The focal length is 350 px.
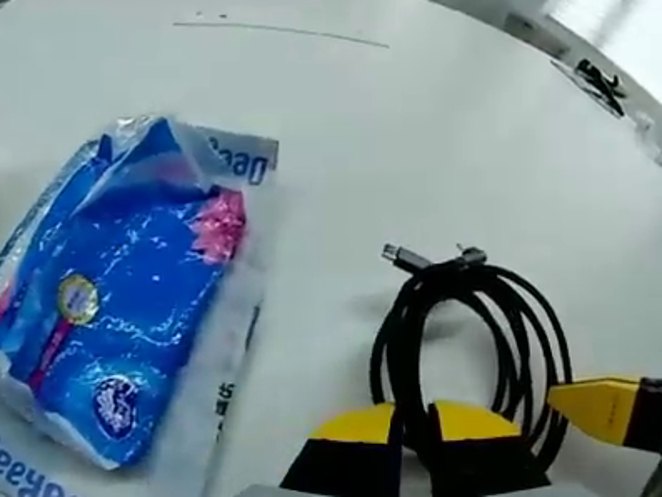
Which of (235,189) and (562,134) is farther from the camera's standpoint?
(562,134)

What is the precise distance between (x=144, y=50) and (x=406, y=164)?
285 mm

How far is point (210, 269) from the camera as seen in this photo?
0.494 ft

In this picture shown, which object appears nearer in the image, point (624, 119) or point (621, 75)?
point (624, 119)

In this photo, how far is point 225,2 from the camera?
16.01 inches

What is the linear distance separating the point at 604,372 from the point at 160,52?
470 mm

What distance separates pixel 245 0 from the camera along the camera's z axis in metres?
0.429

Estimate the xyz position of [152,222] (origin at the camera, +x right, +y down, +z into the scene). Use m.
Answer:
(-0.085, -0.012, 0.150)

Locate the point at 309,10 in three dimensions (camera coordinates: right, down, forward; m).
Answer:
(-0.055, -0.362, 0.459)

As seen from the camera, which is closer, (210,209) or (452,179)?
(210,209)

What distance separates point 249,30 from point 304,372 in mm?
378

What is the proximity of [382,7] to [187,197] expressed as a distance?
2.198ft

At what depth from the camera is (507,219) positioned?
25.7 centimetres

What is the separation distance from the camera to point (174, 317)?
0.132m

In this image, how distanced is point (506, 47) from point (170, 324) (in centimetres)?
105.7

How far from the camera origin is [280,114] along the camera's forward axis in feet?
0.853

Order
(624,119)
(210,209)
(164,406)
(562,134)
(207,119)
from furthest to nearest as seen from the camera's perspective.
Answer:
(624,119)
(562,134)
(207,119)
(210,209)
(164,406)

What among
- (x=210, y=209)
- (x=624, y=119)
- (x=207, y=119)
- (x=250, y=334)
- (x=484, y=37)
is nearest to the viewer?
(x=250, y=334)

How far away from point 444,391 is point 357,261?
83 millimetres

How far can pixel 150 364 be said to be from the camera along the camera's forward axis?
11.8cm

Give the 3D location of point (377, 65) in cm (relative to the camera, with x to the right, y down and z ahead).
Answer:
(4.5, -21.5, 37.6)

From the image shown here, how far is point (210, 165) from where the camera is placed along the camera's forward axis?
162mm

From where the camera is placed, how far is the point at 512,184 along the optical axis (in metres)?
0.294
